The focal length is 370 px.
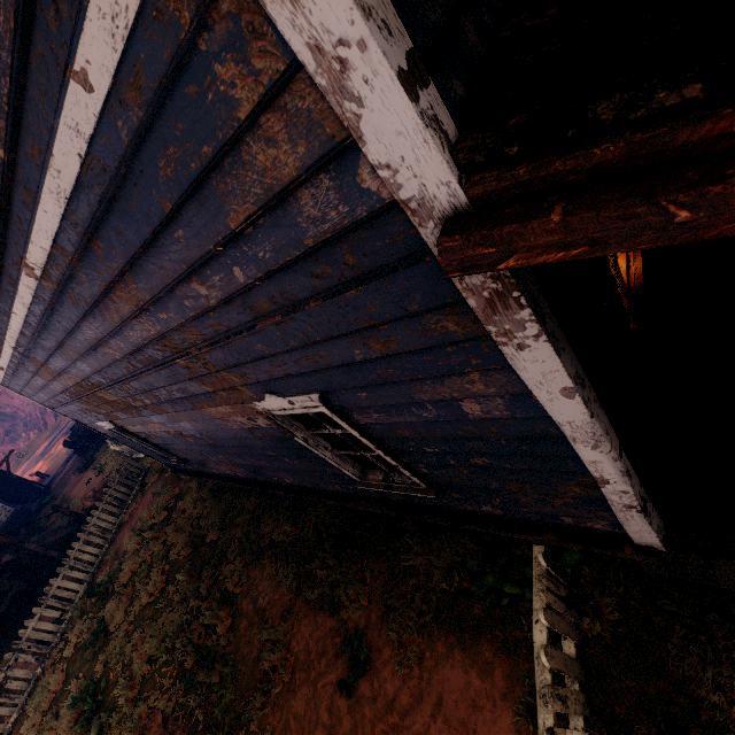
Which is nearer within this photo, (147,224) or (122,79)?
(122,79)

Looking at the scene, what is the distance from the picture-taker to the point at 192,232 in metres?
1.60

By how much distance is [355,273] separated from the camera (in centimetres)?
148

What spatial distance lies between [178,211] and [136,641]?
979cm

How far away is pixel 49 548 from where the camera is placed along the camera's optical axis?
1491cm

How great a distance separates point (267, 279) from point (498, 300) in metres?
1.03

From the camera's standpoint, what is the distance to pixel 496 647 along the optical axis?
388 cm

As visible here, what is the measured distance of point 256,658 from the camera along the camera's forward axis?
6.14 metres

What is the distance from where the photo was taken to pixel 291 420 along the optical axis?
11.1 ft

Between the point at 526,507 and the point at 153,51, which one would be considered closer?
the point at 153,51

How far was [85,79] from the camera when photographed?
1147mm

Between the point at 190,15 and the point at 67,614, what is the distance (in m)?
14.9

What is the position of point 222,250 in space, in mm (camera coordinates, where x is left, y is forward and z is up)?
(650, 1645, 522)

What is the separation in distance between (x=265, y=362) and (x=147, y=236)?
991mm

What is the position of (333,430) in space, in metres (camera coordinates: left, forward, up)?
(0.30, 3.22, -0.55)

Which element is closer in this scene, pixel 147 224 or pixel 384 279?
pixel 384 279

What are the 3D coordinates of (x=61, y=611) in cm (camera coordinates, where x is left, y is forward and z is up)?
(890, 1069, -710)

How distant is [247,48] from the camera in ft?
3.07

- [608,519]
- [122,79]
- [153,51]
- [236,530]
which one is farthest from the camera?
[236,530]

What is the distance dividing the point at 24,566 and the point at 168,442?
13713 mm

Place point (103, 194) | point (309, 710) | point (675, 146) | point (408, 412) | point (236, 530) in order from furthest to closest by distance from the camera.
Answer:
point (236, 530) > point (309, 710) > point (408, 412) > point (103, 194) > point (675, 146)

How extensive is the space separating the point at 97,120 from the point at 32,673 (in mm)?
14430

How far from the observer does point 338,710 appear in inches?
186
